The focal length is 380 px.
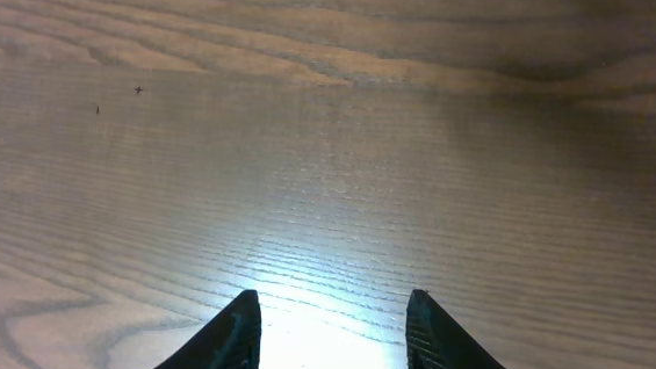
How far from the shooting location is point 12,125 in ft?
1.008

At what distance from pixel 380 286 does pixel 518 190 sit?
0.350 ft

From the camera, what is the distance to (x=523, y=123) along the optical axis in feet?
0.761

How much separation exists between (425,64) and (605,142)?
119mm

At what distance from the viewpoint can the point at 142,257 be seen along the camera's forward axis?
284 mm

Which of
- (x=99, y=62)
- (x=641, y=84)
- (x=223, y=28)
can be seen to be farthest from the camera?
(x=99, y=62)

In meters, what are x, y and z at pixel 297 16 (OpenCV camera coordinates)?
(-0.021, -0.117, 0.260)

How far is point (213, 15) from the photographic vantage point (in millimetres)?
273

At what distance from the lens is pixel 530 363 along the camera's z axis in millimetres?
230

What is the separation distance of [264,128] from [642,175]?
0.239 metres

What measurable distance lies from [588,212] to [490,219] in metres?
0.057

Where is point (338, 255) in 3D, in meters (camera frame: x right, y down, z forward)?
(0.007, 0.048, 0.254)

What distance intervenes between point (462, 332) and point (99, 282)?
0.301 metres

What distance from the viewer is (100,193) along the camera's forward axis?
0.954 feet

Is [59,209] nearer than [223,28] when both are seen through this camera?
No

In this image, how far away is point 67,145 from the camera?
297 millimetres

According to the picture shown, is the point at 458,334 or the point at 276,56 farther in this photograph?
the point at 276,56

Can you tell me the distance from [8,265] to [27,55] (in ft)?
0.560

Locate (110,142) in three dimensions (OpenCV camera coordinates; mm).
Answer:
(-166, -32, 289)

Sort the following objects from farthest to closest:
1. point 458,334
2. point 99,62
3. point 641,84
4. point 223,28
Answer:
1. point 99,62
2. point 223,28
3. point 641,84
4. point 458,334

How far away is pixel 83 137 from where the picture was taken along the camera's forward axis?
29.4cm

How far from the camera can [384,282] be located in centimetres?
24.8

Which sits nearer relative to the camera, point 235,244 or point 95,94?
point 235,244
